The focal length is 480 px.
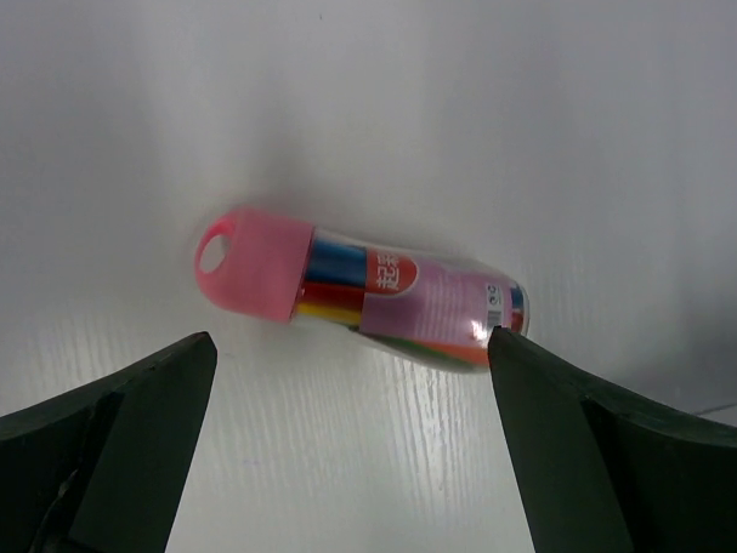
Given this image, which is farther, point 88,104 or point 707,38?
point 707,38

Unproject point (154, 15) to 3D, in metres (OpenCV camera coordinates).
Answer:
(-0.090, -0.110, 0.199)

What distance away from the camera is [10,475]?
0.211 feet

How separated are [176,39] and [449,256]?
15.2cm

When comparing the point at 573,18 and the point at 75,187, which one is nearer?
the point at 75,187

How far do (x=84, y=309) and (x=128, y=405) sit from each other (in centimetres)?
13.0

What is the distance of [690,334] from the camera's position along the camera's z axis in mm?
258

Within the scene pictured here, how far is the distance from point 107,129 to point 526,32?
7.71 inches

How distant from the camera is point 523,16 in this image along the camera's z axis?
22.8cm

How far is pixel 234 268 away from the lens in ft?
0.594

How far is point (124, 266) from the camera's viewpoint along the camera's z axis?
204 mm

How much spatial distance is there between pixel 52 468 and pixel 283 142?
16.6 cm

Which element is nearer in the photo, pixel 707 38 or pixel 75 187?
pixel 75 187

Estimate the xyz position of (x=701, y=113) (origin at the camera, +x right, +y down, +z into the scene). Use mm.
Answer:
(175, -86, 249)

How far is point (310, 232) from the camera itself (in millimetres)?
189

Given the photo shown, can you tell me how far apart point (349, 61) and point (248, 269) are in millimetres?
107

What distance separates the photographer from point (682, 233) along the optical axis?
252mm

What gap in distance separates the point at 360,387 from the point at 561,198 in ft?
0.446

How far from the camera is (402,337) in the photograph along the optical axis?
19.1 centimetres

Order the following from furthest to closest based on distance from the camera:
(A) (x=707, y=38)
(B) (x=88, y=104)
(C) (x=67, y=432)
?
(A) (x=707, y=38) > (B) (x=88, y=104) > (C) (x=67, y=432)

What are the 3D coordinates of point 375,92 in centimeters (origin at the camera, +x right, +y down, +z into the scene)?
(0.3, -8.4, 21.8)

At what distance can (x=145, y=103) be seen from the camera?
0.201 m

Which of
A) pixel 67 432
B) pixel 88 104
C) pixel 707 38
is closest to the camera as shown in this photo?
pixel 67 432
